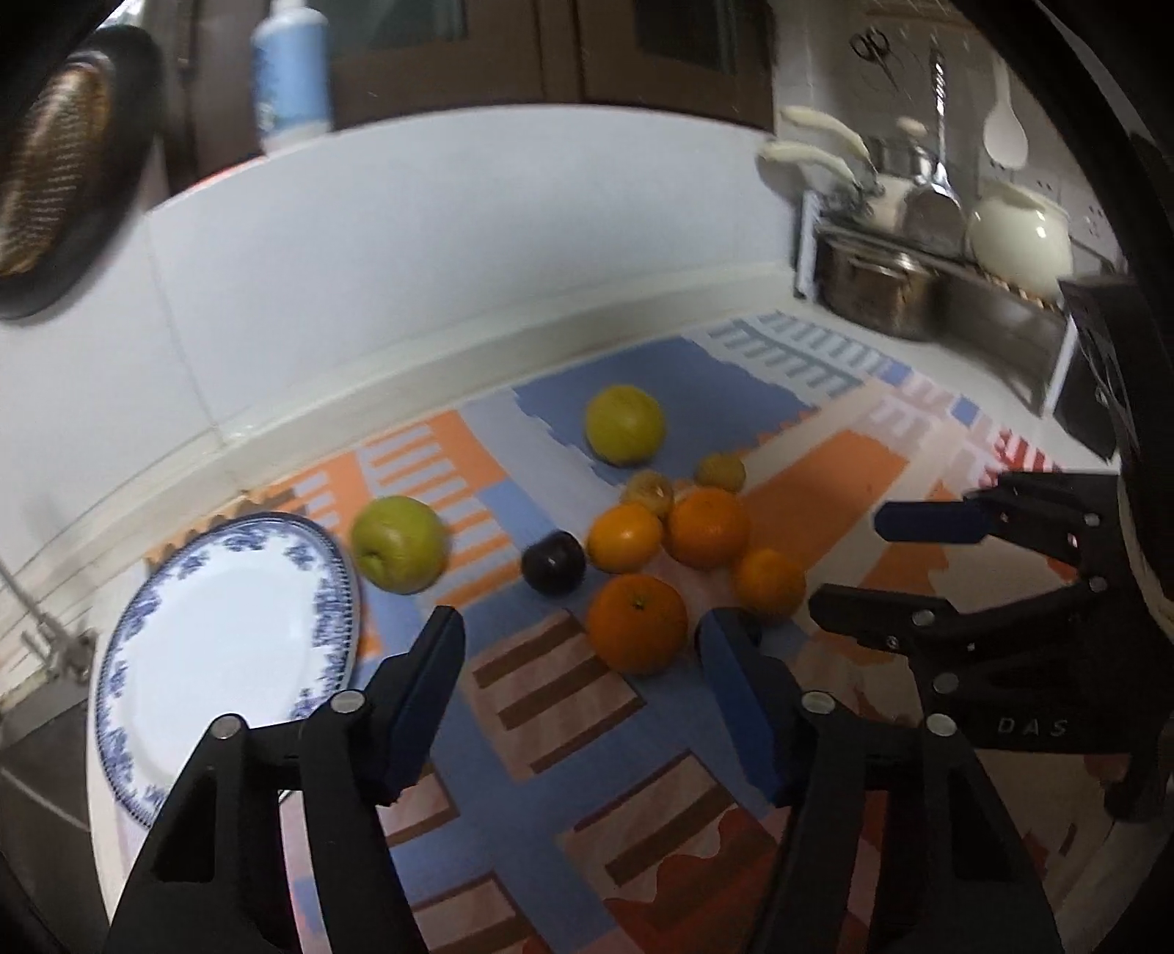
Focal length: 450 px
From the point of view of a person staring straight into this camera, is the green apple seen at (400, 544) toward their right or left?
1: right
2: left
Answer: 1
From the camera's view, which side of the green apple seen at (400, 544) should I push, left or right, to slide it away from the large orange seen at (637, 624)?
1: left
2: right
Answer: 2
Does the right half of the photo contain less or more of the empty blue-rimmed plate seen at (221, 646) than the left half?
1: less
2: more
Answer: 1
